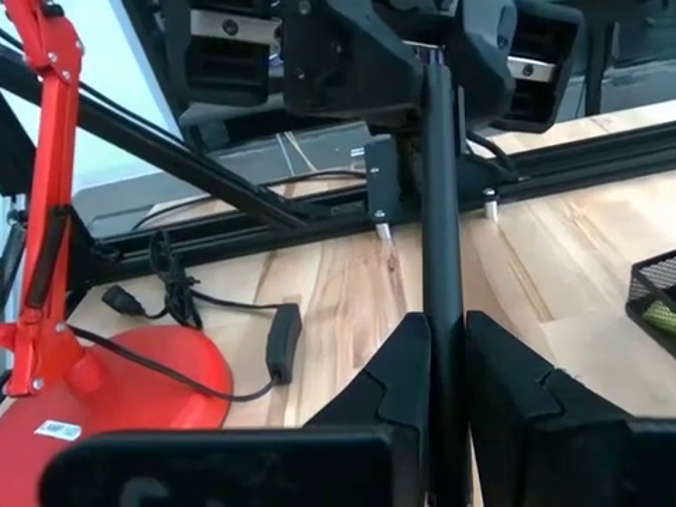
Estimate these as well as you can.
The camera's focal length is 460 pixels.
Right now, the slim black pen seen at [438, 211] is 1.1 in from the gripper tips.
